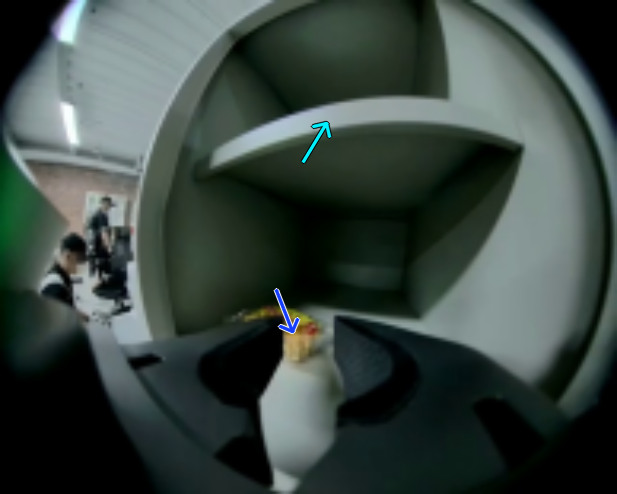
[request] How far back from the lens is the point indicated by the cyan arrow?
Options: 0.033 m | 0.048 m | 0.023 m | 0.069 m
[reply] 0.069 m
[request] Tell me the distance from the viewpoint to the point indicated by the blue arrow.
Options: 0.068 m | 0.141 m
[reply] 0.141 m
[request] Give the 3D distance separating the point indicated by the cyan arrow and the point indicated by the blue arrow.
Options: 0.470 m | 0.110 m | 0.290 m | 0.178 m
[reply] 0.178 m
